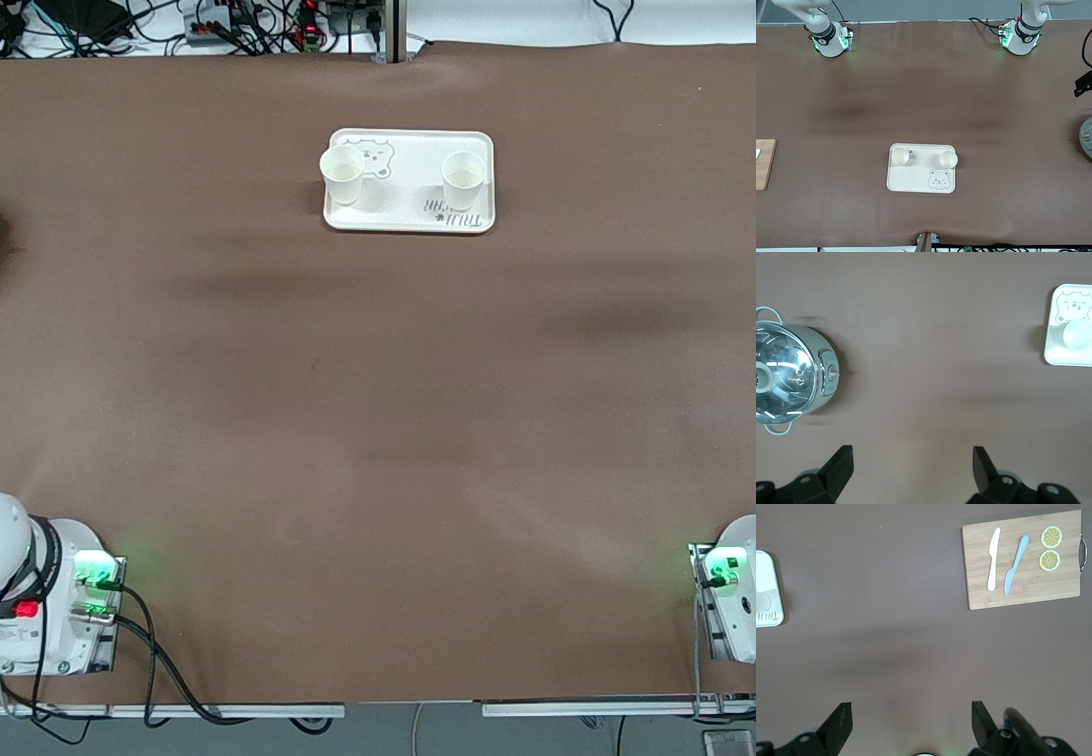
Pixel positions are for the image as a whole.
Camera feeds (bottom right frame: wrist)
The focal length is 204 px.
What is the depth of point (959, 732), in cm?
69.2
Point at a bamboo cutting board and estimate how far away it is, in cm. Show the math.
Location: (1024, 583)
Edges: (1019, 517), (1030, 602)
Apparent size = sqrt((1030 - 1019)^2 + (602 - 517)^2) = 86 px
Actual size ≈ 24.0 cm
Depth = focal length * actual size / apparent size = 204 * 24.0 / 86 = 56.9 cm
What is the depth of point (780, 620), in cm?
61.8
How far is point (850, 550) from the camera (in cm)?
59.0
